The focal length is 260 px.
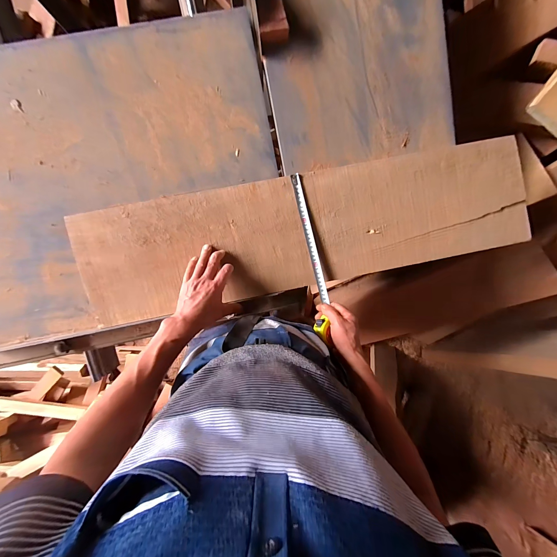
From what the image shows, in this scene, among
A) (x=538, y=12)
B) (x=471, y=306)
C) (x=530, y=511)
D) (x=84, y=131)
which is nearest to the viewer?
(x=84, y=131)

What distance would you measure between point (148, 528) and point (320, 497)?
123 mm

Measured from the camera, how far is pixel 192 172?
0.553 m

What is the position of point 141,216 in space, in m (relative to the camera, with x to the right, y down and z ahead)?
(-0.284, -0.130, 0.531)

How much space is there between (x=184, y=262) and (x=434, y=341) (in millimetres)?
1283

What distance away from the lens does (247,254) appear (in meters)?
0.560

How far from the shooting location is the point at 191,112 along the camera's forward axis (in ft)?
1.769

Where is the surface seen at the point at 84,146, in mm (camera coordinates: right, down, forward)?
(-403, -274, 531)

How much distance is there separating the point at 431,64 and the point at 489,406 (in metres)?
1.589

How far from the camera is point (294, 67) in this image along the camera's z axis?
0.546 m

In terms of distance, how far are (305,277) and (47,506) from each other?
0.484 metres

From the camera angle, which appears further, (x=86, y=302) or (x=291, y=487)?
(x=86, y=302)

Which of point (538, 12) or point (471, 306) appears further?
point (471, 306)

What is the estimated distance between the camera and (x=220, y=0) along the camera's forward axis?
110.1cm

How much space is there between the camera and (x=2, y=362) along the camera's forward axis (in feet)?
1.844

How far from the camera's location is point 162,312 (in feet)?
1.845

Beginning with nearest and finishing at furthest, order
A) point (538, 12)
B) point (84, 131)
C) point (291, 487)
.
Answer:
point (291, 487)
point (84, 131)
point (538, 12)

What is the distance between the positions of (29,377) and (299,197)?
4.837 feet

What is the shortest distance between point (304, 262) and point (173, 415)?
0.387 m

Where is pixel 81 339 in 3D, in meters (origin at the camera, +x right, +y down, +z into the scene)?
(-0.434, 0.135, 0.563)

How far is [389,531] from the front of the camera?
19.2 cm

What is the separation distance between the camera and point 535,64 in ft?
2.257
